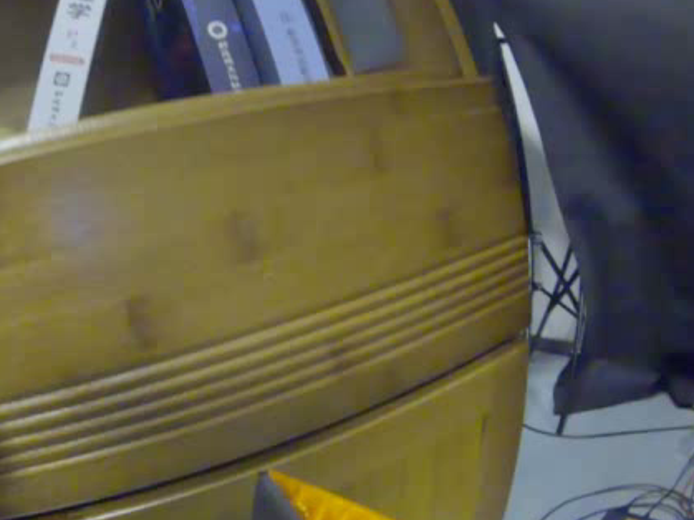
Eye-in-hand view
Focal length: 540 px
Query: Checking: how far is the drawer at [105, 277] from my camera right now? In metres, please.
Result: 0.153 metres
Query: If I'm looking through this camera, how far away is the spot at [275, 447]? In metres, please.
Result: 0.196 metres
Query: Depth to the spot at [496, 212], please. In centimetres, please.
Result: 25.1 centimetres
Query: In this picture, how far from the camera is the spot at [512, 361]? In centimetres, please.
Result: 26.4 centimetres
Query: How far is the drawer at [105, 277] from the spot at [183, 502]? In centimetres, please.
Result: 9.9 centimetres
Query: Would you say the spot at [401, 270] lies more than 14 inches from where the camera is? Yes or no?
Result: no
